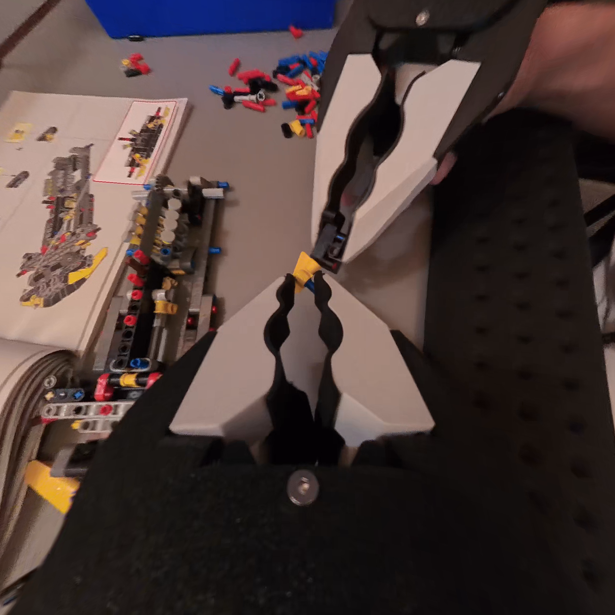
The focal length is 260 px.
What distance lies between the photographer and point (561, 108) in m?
0.206

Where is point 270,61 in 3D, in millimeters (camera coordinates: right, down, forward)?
(-41, -271, 283)

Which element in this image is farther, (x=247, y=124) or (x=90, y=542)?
(x=247, y=124)

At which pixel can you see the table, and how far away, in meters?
[253, 159], 0.235 meters

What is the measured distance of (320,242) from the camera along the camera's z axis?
14.9 centimetres

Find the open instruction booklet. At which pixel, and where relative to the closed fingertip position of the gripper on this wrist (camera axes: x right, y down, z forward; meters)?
(66, 216), offset (-0.201, -0.062, 0.063)

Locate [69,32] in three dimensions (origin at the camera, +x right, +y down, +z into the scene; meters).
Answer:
(-0.289, -0.335, 0.315)

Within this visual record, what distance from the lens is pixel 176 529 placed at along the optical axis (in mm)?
44

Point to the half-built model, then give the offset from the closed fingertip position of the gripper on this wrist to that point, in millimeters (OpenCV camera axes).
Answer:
(166, 282), offset (-98, -3, 27)

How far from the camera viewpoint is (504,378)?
0.146 meters

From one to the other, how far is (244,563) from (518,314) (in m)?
0.185

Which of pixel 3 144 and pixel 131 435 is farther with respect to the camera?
pixel 3 144

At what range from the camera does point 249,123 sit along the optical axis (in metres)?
0.251

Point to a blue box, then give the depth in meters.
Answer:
(213,13), 0.285 meters

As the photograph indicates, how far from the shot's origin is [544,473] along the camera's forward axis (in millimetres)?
129

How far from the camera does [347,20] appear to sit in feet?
0.453

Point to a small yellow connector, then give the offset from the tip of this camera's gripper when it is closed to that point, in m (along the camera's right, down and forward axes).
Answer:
(304, 267), offset (-0.002, -0.008, -0.005)

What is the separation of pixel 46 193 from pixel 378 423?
31.9 cm

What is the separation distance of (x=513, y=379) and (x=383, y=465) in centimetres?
13.3

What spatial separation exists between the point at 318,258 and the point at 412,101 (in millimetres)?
87

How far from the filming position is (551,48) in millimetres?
160

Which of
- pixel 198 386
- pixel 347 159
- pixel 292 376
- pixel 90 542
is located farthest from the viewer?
pixel 292 376
